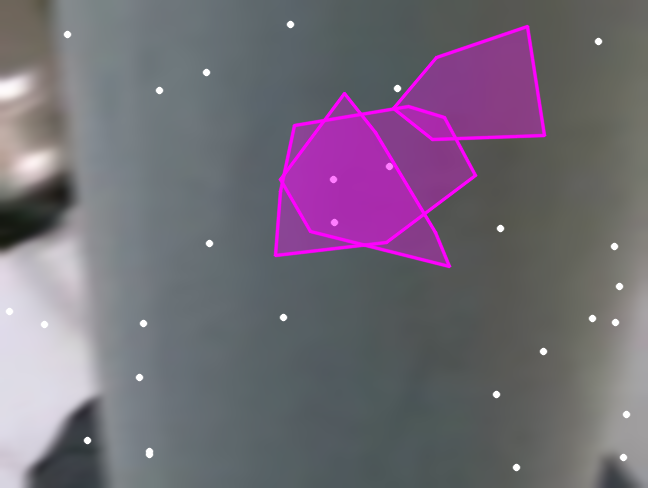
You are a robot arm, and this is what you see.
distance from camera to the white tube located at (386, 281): 4.9 cm
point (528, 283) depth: 5.1 cm
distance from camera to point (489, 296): 5.1 cm
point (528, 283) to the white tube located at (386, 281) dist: 1.0 cm
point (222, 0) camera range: 4.4 cm
